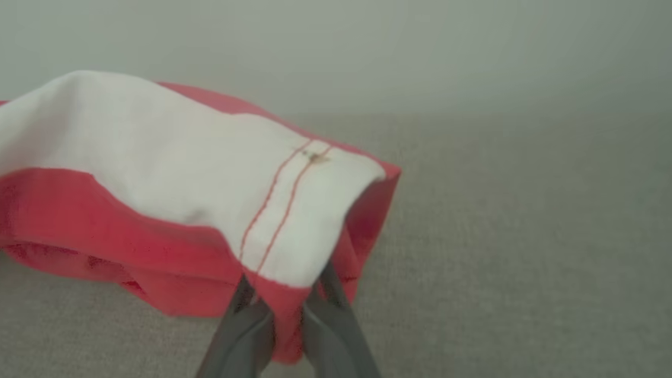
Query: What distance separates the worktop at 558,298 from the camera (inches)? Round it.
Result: 6 in
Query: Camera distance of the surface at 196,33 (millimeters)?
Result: 389 mm
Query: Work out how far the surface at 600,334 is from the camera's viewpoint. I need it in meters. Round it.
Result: 0.15 m
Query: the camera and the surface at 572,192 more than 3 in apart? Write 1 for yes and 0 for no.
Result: 1
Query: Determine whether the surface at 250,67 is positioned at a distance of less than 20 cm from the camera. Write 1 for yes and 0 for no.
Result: 0
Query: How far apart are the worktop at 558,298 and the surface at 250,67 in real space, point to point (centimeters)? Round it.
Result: 35 cm
